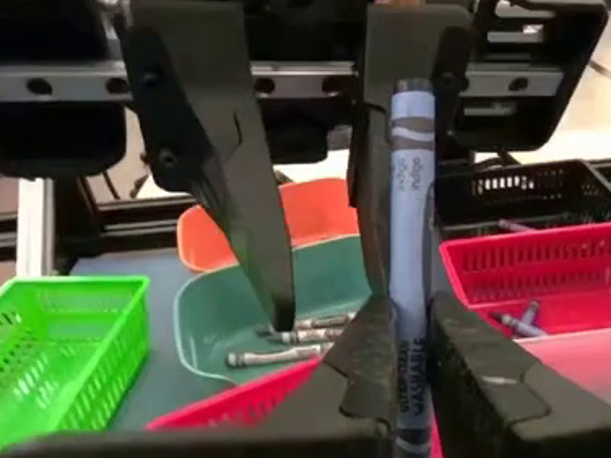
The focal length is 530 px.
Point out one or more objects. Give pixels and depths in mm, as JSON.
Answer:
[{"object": "purple-grey crayon", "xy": [410, 192], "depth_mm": 97}, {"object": "teal tray", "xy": [207, 330], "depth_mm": 387}]

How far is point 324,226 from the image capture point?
501 millimetres

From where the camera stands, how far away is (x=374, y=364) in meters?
0.07

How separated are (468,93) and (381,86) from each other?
4.7 cm

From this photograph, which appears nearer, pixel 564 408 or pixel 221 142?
pixel 564 408

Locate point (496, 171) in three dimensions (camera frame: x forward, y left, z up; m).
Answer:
(0.474, -0.178, 0.054)

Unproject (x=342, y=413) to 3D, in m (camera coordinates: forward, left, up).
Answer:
(0.061, -0.004, -0.022)

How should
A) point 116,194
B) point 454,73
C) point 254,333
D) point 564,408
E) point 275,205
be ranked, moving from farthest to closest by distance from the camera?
point 116,194, point 254,333, point 454,73, point 275,205, point 564,408

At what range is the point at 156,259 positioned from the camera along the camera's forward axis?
1.686ft

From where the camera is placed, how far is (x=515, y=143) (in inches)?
7.38

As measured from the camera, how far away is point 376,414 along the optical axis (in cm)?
6.0

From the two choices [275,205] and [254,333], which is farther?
[254,333]

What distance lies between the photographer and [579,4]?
0.473 ft

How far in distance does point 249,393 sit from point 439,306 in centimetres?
21.6

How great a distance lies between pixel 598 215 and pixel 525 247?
0.11 metres

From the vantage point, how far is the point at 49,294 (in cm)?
41.0

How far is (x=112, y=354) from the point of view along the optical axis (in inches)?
13.59

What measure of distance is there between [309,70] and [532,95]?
0.07 m
